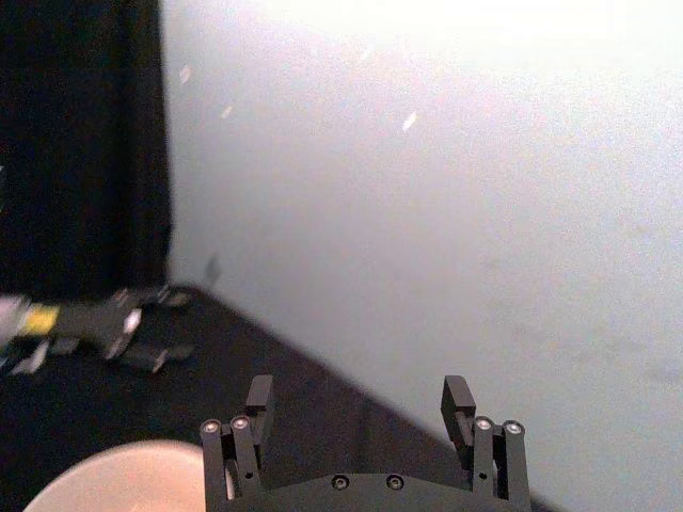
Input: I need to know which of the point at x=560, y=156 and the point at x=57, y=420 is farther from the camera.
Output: point at x=57, y=420
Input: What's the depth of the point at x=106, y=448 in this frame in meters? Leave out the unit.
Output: 0.427
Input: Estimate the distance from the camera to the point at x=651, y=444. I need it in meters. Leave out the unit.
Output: 0.347
